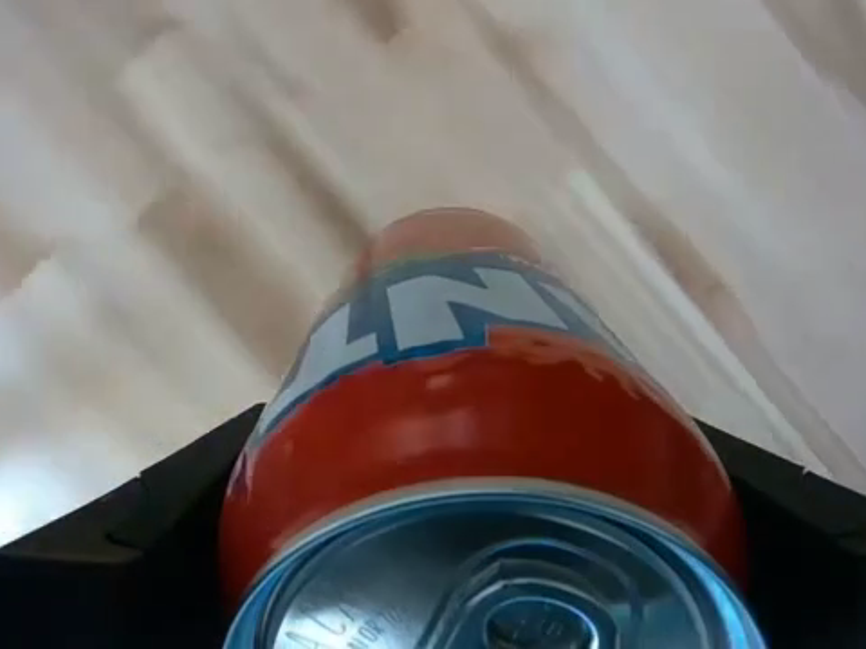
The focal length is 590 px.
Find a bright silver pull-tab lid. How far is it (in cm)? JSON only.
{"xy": [466, 568], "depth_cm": 6.0}
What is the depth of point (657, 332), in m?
0.27
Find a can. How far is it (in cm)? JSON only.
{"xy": [479, 498], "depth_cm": 5.3}
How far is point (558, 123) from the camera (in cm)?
25.4
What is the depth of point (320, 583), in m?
0.06
